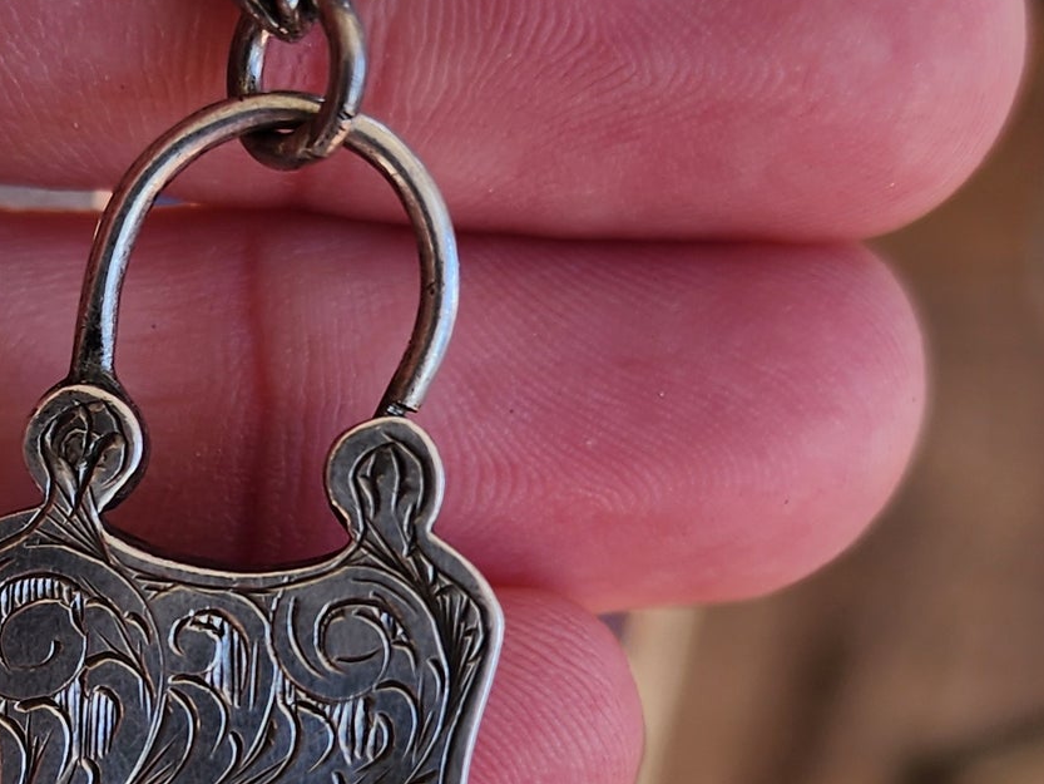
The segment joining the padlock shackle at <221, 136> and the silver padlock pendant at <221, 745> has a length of 2.3 centimetres.
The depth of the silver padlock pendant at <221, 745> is 15.3 centimetres.
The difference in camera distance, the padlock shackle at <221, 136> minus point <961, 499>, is -3.7 centimetres.
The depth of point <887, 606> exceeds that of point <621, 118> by 3.6 centimetres.
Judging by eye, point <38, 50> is 15.5 centimetres from the camera.
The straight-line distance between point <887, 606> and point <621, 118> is 4.3 centimetres.
